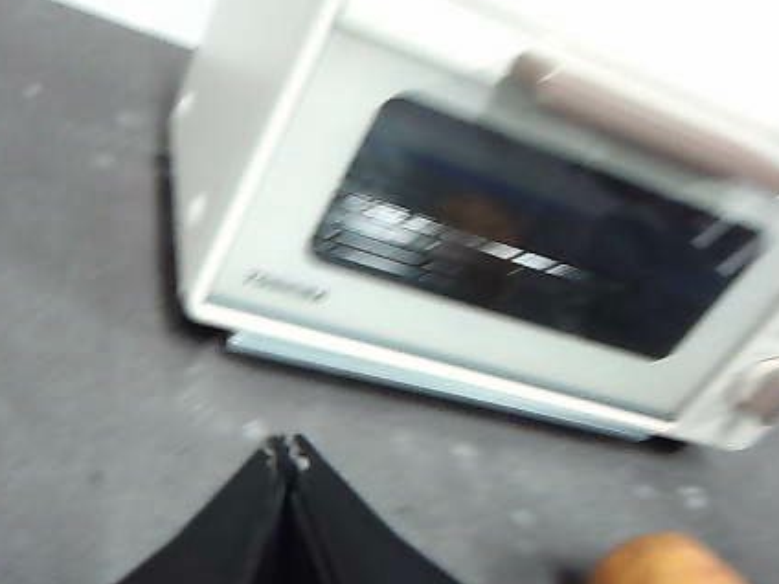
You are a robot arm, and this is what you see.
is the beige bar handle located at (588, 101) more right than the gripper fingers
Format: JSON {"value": true}
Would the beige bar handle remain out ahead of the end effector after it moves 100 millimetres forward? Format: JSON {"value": true}
